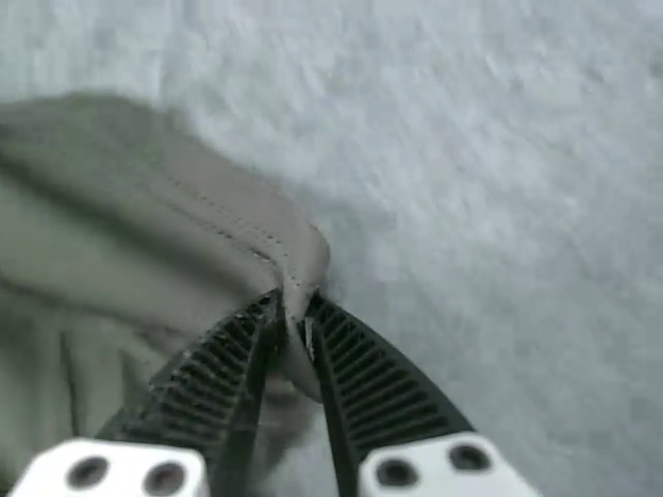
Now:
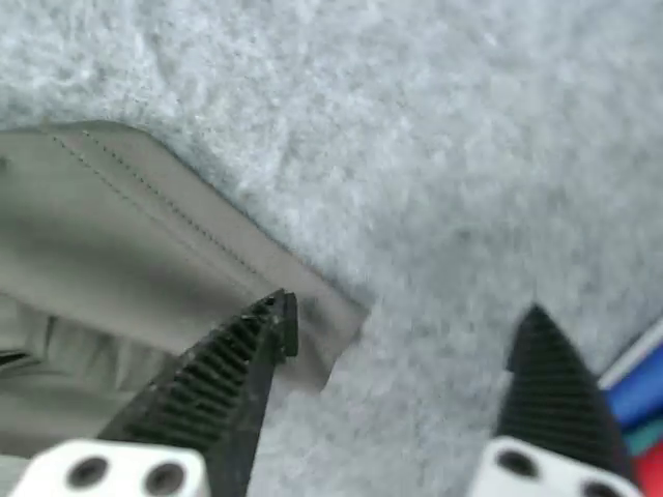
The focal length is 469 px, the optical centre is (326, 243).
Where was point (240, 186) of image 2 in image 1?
hidden
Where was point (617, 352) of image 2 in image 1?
out of view
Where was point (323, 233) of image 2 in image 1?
hidden
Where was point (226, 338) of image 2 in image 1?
on the gripper
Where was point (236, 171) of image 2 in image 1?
hidden
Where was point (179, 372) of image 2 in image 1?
on the gripper
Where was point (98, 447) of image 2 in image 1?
on the gripper
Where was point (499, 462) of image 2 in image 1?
on the gripper
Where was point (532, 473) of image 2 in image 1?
on the gripper
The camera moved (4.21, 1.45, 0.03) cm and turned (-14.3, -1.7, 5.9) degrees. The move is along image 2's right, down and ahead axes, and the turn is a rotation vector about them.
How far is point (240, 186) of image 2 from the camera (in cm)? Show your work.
Same point in image 1: hidden, so can't triangulate
Depth by eye ≈ 14.6 cm
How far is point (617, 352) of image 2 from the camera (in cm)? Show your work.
Same point in image 1: out of view, so can't triangulate
Depth by eye ≈ 17.0 cm
